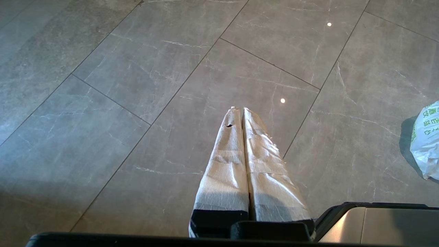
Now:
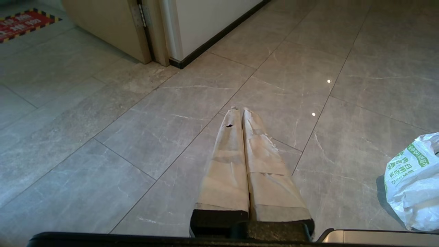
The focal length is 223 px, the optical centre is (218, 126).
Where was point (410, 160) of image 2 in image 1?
out of view
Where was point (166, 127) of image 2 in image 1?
[157, 58]
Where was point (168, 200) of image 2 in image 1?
[166, 148]
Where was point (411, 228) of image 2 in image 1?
[428, 177]
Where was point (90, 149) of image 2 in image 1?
[70, 88]
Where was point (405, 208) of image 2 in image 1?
[430, 159]
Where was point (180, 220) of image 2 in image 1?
[180, 169]
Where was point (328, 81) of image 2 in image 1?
out of view
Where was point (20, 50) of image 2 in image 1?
out of view
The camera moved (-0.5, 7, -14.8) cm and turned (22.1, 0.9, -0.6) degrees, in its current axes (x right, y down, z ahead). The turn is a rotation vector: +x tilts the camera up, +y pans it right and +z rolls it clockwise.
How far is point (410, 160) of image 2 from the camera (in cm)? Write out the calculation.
Same point in image 1: out of view, so can't triangulate
Depth ~ 67.3 cm
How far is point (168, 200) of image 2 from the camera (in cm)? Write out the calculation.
Same point in image 1: (166, 148)
Lens distortion: small
Without the rotation = (166, 148) rotated by (-22.1, -0.9, 0.6) degrees = (155, 243)
Disparity in y = 243 - 200 = 43 px
Pixels from centre = 243 - 126 = 117 px
Depth = (focal length * move down - pixels from centre * move ahead) / disparity = (223 * 7 - 117 * (-14.8)) / 43 = (1561 - (-1731.6)) / 43 = 3292.6 / 43 = 76.6 cm
